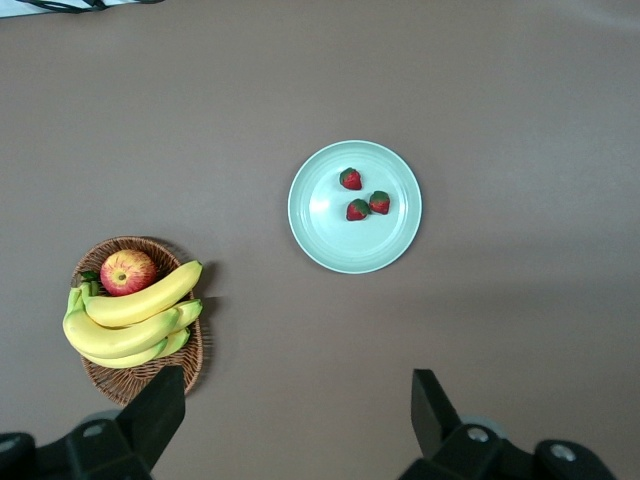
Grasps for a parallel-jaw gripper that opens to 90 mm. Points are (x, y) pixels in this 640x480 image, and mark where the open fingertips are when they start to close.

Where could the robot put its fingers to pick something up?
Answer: [[343, 210], [391, 208]]

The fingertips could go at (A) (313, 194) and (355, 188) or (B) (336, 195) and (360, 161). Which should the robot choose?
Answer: B

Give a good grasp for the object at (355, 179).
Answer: [[333, 182], [368, 180]]

